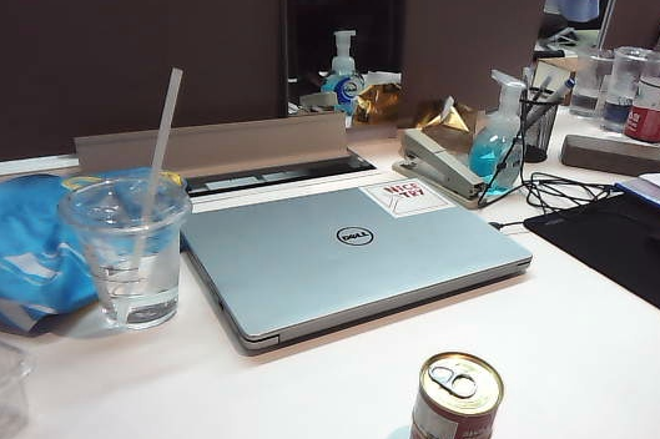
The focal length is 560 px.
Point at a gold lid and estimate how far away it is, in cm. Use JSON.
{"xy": [457, 379], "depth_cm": 36.5}
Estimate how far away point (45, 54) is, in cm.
65.1
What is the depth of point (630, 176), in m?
0.904
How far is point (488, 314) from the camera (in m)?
0.550
